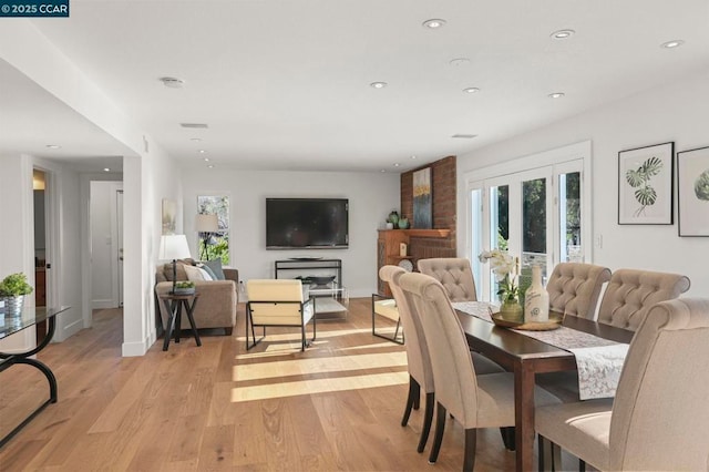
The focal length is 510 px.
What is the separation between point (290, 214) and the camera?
9.28m

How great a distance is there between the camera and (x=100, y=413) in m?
3.59

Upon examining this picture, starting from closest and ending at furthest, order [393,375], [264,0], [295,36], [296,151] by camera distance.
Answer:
[264,0], [295,36], [393,375], [296,151]

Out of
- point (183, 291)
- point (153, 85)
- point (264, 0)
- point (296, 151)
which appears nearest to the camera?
point (264, 0)

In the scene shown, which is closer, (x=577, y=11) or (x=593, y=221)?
(x=577, y=11)

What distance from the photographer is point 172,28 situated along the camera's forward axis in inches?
106

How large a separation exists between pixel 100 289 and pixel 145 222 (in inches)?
144

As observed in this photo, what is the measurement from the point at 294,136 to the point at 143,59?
107 inches

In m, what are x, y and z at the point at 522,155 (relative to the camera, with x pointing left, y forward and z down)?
(-1.91, 5.82, -0.91)

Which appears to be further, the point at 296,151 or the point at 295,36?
the point at 296,151

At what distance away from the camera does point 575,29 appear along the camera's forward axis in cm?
276

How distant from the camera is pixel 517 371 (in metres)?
2.22

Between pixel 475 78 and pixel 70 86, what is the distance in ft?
8.69

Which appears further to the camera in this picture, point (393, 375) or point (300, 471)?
point (393, 375)

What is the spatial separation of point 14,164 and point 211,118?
207 cm

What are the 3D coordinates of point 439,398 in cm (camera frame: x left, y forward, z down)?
(-45, 273, 87)

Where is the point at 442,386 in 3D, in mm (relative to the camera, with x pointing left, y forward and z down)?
(-456, 2650, 777)

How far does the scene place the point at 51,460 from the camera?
2861 millimetres

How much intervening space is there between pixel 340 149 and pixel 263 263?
335 cm

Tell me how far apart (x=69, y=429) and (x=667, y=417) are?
132 inches

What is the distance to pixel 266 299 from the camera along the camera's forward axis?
538cm

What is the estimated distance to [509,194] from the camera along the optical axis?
6180 mm

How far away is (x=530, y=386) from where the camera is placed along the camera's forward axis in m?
2.22
